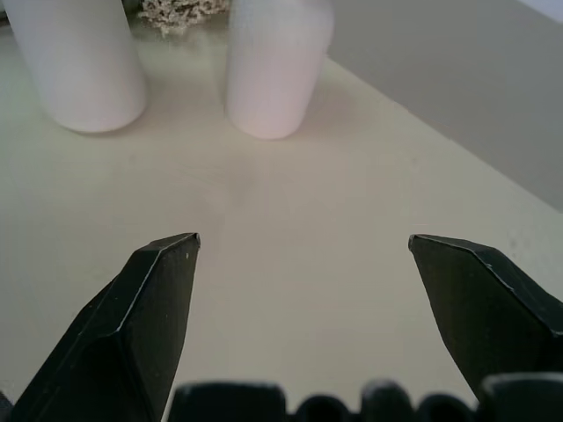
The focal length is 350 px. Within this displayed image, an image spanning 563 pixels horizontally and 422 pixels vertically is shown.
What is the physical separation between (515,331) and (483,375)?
0.01 meters

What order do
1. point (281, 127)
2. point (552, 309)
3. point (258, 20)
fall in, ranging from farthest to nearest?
point (281, 127)
point (258, 20)
point (552, 309)

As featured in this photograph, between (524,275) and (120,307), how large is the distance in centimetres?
7.7

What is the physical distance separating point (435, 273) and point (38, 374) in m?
0.09

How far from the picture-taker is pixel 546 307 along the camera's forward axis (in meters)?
0.06

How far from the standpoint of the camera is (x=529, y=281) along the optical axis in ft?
0.22

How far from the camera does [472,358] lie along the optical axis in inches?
2.90

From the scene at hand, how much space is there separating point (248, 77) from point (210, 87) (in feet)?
0.30

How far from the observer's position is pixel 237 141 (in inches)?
12.45

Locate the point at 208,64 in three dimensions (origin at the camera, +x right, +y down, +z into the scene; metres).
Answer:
(-0.071, -0.152, 0.357)

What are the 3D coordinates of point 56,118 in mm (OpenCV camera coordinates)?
(-172, -73, 269)

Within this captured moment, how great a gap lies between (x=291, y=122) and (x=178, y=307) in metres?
0.25

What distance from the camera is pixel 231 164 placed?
0.30 m

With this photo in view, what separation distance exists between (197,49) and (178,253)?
33.8 centimetres

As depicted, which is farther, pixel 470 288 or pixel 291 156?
pixel 291 156

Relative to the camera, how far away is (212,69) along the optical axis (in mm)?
355

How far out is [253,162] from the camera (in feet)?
1.01

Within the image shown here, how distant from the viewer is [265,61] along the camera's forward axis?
0.820 ft

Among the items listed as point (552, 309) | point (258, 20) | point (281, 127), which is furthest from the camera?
point (281, 127)

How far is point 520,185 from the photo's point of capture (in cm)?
38.4

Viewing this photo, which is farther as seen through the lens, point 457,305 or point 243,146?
point 243,146

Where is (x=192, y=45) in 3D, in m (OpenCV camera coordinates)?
(-0.090, -0.176, 0.365)

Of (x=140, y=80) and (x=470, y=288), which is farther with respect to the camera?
(x=140, y=80)
